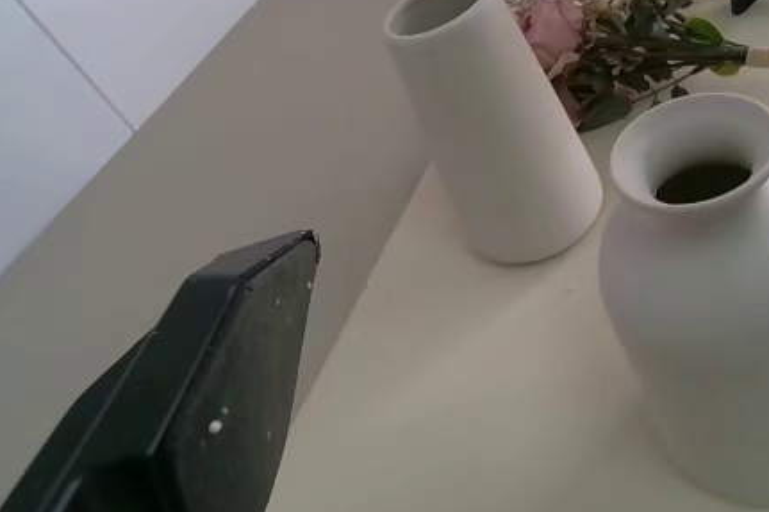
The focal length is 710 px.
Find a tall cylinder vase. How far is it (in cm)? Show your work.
Position in the image: (511, 159)
Edge pixels: (429, 145), (553, 95)
Size in the image = √((553 - 429)² + (145 - 95)²) = 134 px
Physical size ≈ 6.3 cm
Depth = focal length · physical size / size in the image = 710 · 6.3 / 134 = 33.4 cm
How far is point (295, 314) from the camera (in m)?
0.095
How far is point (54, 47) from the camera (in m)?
0.638
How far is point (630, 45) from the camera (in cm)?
38.6
